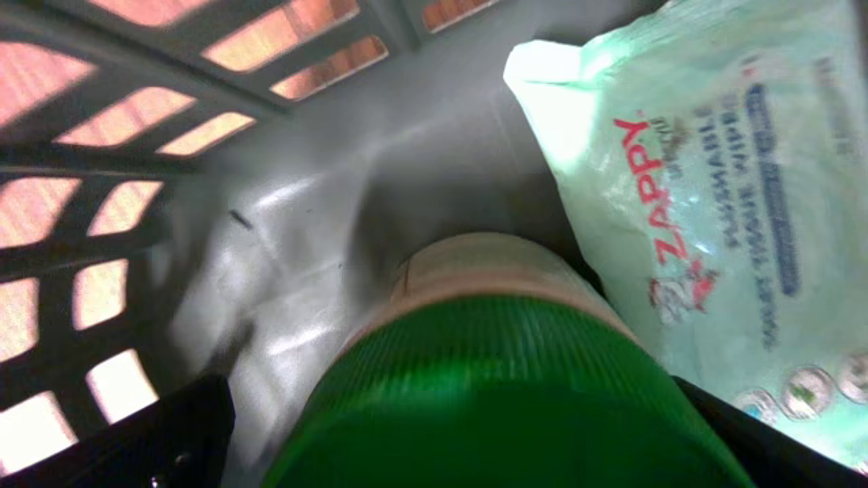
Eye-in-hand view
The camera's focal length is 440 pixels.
distance from fingertips to the green packet ... 9 centimetres
